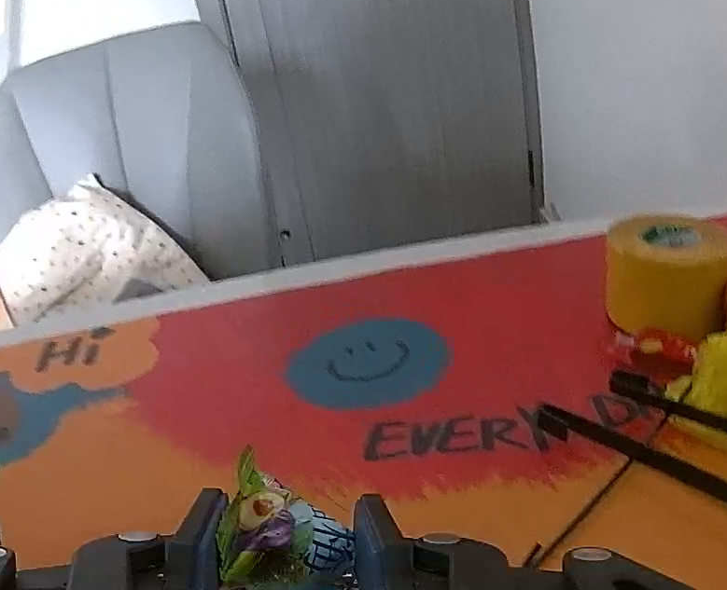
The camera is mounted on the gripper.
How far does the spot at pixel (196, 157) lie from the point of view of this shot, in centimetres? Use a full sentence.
The estimated depth of the spot at pixel (196, 157) from the camera is 99.1 cm.
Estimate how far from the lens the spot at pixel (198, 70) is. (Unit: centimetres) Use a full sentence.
Along the camera's viewing axis, the spot at pixel (198, 70) is 95.7 cm out.
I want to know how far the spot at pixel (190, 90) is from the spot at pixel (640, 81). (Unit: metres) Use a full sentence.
The direct distance between the spot at pixel (190, 90) and the spot at pixel (640, 81) works out to 0.820 m.
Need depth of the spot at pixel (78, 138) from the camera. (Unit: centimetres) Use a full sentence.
Along the camera's viewing axis, the spot at pixel (78, 138) is 99.8 cm out.
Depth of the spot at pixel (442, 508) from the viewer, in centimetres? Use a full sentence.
The camera is separated from the spot at pixel (442, 508) by 30.1 cm.
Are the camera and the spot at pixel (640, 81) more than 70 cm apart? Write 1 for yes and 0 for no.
1
